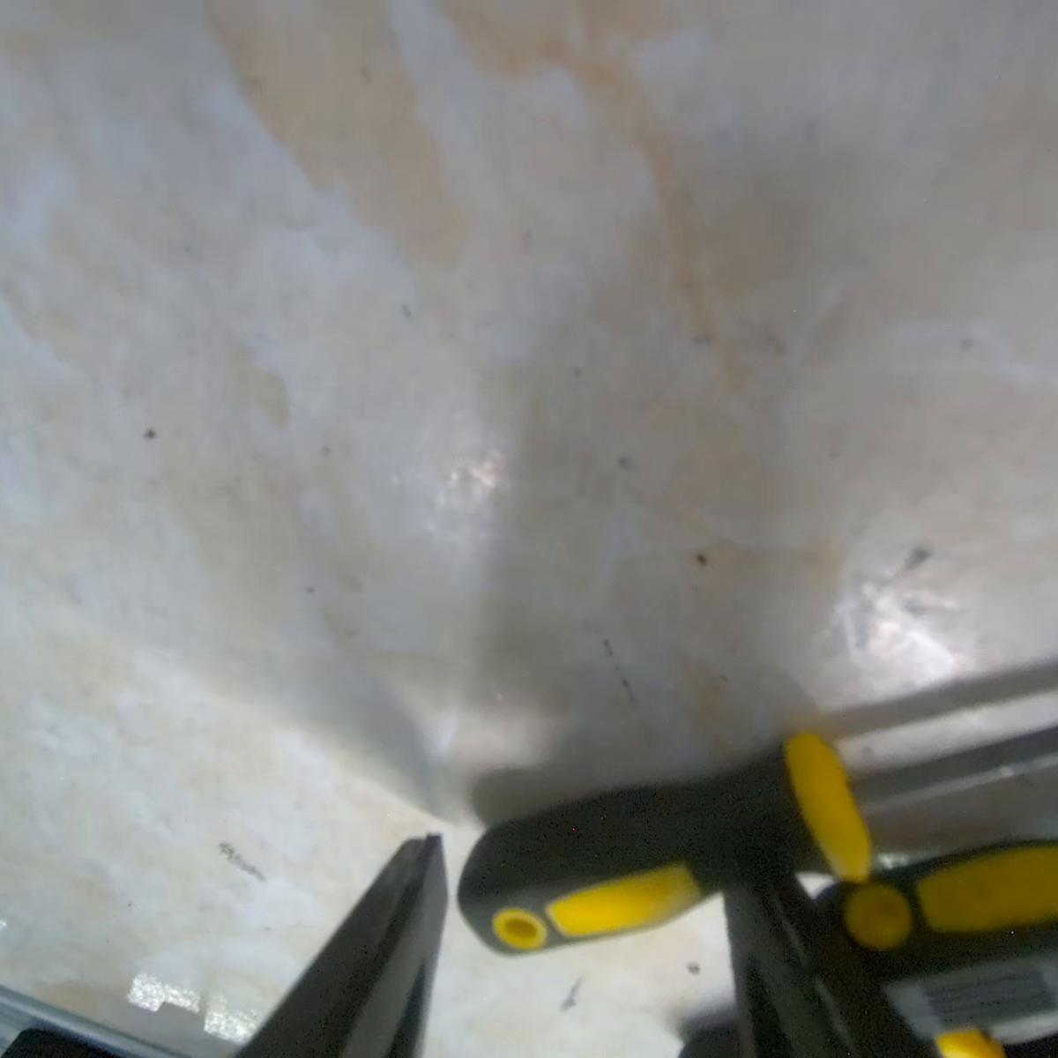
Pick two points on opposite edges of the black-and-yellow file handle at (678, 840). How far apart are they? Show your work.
True size ≈ 5.9 cm
Edge pixels: (458, 888), (854, 802)
Apparent size = √((854 - 458)² + (888 - 802)²) = 405 px
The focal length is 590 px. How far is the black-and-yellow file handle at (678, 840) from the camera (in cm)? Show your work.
Distance from the camera = focal length · true size / apparent size = 590 · 5.9 / 405 = 8.6 cm
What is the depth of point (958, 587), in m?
0.07
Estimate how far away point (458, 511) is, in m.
0.07
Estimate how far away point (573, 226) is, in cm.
5.8
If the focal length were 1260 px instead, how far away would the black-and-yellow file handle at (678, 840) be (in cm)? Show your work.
Distance from the camera = focal length · true size / apparent size = 1260 · 5.9 / 405 = 18.4 cm
